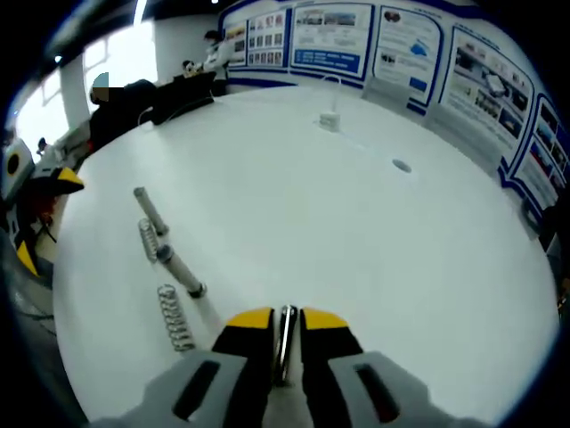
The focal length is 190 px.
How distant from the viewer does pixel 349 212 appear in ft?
0.645

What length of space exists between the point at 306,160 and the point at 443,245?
224 millimetres

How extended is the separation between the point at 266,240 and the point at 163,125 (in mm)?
500

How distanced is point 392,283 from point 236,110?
52.6cm

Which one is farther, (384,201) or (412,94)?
(412,94)

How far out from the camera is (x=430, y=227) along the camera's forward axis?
0.189 m

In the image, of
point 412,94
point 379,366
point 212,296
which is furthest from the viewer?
point 412,94

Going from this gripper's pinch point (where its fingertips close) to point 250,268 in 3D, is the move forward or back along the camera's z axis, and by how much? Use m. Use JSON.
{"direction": "forward", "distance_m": 0.022}

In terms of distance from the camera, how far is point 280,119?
382mm

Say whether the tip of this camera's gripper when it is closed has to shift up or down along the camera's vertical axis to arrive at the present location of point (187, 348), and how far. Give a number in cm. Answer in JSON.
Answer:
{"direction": "down", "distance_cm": 3.0}

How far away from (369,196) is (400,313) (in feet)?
0.471

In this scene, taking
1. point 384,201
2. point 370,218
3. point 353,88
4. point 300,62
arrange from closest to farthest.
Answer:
1. point 370,218
2. point 384,201
3. point 353,88
4. point 300,62

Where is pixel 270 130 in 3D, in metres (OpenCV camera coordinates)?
(-0.035, -0.174, 0.335)

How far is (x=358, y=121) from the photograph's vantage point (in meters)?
0.430

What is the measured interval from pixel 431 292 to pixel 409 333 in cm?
5.2

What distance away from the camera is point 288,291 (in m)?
0.137

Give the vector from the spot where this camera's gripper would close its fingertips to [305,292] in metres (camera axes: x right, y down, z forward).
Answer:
(0.010, -0.006, 0.012)

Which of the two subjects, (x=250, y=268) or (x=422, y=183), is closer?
(x=250, y=268)

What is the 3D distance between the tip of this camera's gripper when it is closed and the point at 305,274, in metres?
0.030

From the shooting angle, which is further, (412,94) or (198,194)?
(412,94)

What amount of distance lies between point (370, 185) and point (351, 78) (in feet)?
7.138

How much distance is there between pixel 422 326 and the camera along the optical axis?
0.112 meters

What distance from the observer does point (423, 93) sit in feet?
3.678

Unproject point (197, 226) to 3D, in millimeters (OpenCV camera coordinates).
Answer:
(-92, 6, 174)

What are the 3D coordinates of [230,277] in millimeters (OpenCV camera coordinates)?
(-47, 46, 141)

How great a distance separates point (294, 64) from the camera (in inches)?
78.15

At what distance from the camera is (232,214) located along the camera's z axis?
7.33 inches
